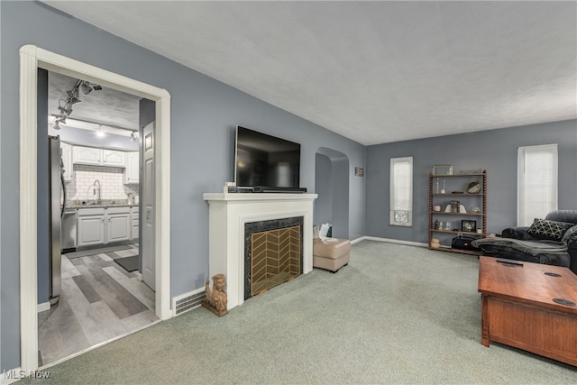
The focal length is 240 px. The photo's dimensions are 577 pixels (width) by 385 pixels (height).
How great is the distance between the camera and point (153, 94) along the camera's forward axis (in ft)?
7.45

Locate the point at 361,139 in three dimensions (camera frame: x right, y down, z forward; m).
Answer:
(1.83, -1.33, 5.94)

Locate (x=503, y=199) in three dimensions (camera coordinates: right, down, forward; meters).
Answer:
(4.39, 0.15, 4.85)

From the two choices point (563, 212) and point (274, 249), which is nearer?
point (274, 249)

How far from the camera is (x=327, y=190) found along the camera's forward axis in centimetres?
640

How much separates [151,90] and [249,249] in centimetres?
192

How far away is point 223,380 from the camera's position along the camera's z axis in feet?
5.19

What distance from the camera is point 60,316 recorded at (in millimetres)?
2410

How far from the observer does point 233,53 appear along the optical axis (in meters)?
2.28

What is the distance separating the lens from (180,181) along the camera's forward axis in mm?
2494

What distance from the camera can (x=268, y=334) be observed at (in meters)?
2.11

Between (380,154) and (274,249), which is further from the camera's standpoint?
(380,154)

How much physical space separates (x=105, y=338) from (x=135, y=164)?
5.02m

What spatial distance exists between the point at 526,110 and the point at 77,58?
19.0ft

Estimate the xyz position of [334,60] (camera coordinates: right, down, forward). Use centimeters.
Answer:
(46, -132, 238)

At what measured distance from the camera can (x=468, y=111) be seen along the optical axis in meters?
3.86

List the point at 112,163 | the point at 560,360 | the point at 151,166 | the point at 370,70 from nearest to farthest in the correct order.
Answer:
the point at 560,360 < the point at 370,70 < the point at 151,166 < the point at 112,163

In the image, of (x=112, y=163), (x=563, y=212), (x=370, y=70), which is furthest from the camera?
(x=112, y=163)

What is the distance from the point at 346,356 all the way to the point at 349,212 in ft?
14.1

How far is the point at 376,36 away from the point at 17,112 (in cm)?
269

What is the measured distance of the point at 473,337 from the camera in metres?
2.06

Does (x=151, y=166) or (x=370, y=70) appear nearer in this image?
(x=370, y=70)

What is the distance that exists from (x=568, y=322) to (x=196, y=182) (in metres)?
3.33
